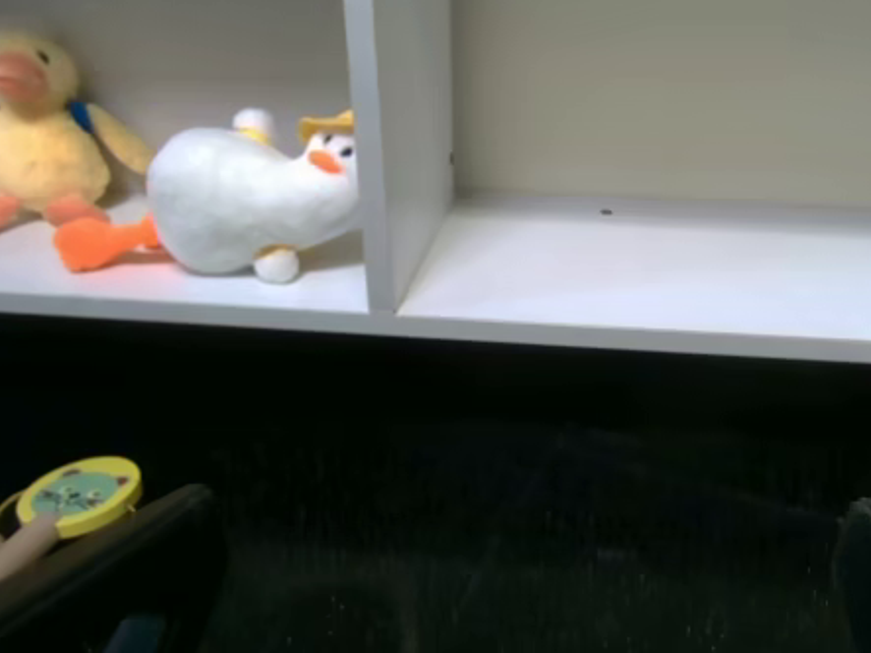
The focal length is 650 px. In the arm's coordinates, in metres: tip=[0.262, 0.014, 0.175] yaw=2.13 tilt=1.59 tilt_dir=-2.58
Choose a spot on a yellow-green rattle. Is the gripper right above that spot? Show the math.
Yellow-green rattle: at (52, 506)
Going straight down, the gripper lands: below the picture
Offset right in the picture ≈ -0.222 m
Offset up in the picture ≈ 0.138 m
Picture right, in the arm's axes = (cos(yaw), sin(yaw)) = (cos(2.13), sin(2.13)) = (-0.531, 0.848)
Picture up, in the arm's axes = (-sin(yaw), cos(yaw)) = (-0.848, -0.531)
Move = offset right · picture right + offset up · picture up = -0.222 · (-0.531, 0.848) + 0.138 · (-0.848, -0.531) = (0.001, -0.262) m
Goal = tip + move = (0.262, 0.014) + (0.001, -0.262) = (0.263, -0.248) m
Length of the move = √(0.001² + (-0.262)²) = 0.262 m
Lined up (within 0.02 m)? 0.262 ≥ 0.02, so no
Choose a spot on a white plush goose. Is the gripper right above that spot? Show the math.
White plush goose: at (252, 201)
Going straight down, the gripper lands: below the picture
Offset right in the picture ≈ -0.141 m
Offset up in the picture ≈ 0.222 m
Picture right, in the arm's axes = (cos(yaw), sin(yaw)) = (cos(2.13), sin(2.13)) = (-0.531, 0.848)
Picture up, in the arm's axes = (-sin(yaw), cos(yaw)) = (-0.848, -0.531)
Move = offset right · picture right + offset up · picture up = -0.141 · (-0.531, 0.848) + 0.222 · (-0.848, -0.531) = (-0.113, -0.237) m
Goal = tip + move = (0.262, 0.014) + (-0.113, -0.237) = (0.149, -0.223) m
Length of the move = √((-0.113)² + (-0.237)²) = 0.263 m
Lined up (within 0.02 m)? 0.263 ≥ 0.02, so no
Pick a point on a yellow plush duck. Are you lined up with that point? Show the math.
Yellow plush duck: at (14, 132)
Going straight down, the gripper lands: below the picture
Offset right in the picture ≈ -0.309 m
Offset up in the picture ≈ 0.296 m
Picture right, in the arm's axes = (cos(yaw), sin(yaw)) = (cos(2.13), sin(2.13)) = (-0.531, 0.848)
Picture up, in the arm's axes = (-sin(yaw), cos(yaw)) = (-0.848, -0.531)
Move = offset right · picture right + offset up · picture up = -0.309 · (-0.531, 0.848) + 0.296 · (-0.848, -0.531) = (-0.087, -0.419) m
Goal = tip + move = (0.262, 0.014) + (-0.087, -0.419) = (0.175, -0.405) m
Length of the move = √((-0.087)² + (-0.419)²) = 0.428 m
Lined up (within 0.02 m)? 0.428 ≥ 0.02, so no
